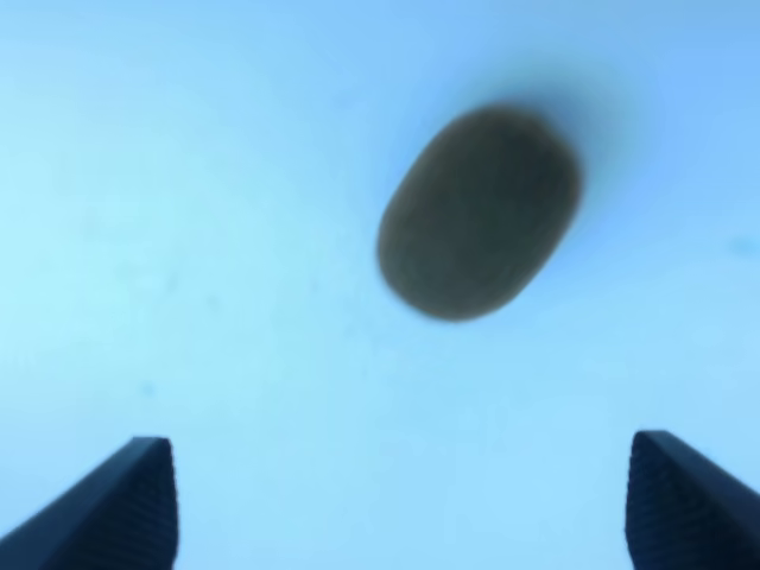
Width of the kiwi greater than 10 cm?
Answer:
no
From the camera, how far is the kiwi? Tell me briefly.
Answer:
21.8 cm.
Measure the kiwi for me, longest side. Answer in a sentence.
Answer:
I'd guess 7.9 cm.
